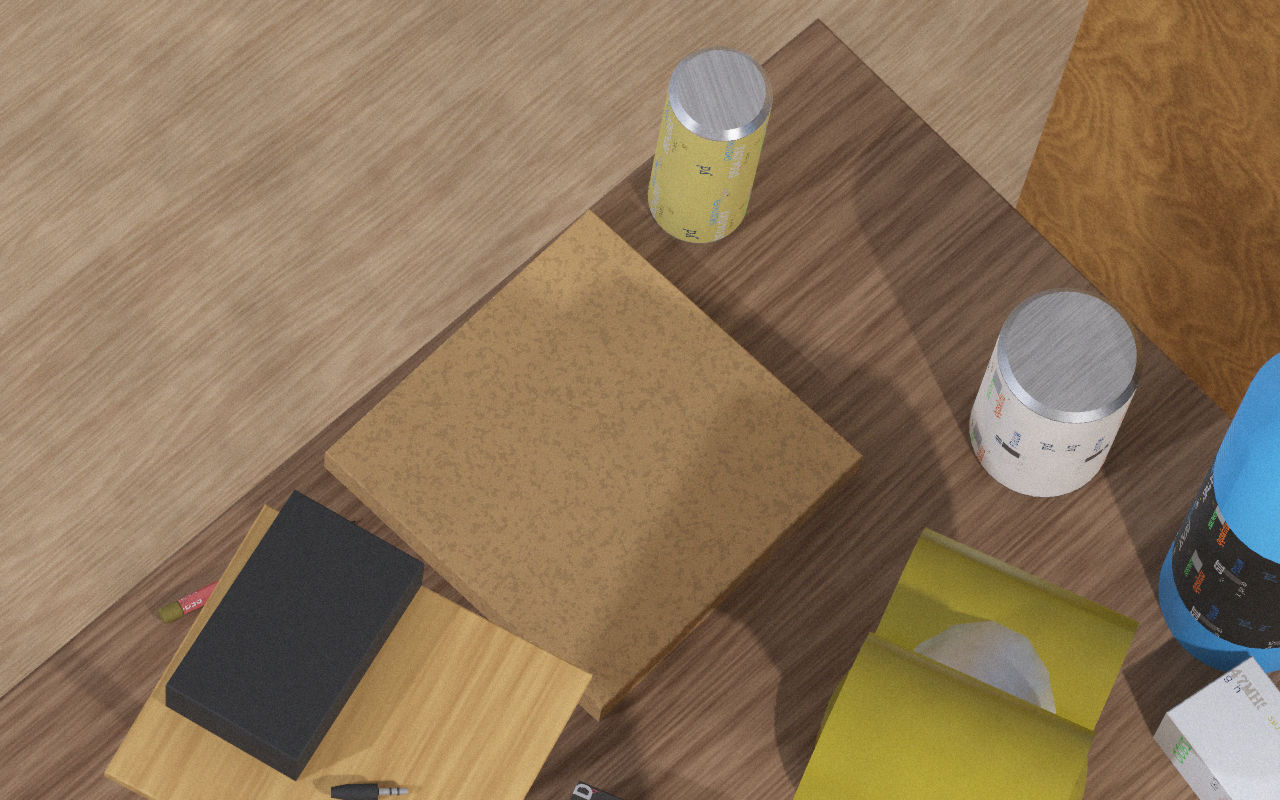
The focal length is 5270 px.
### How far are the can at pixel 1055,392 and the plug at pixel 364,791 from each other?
0.45 m.

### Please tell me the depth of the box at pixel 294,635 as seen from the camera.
2.39 m.

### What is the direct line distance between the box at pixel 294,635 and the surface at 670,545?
0.34 m.

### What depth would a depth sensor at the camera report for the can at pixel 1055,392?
2.64 m.

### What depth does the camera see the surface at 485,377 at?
2.71 m.

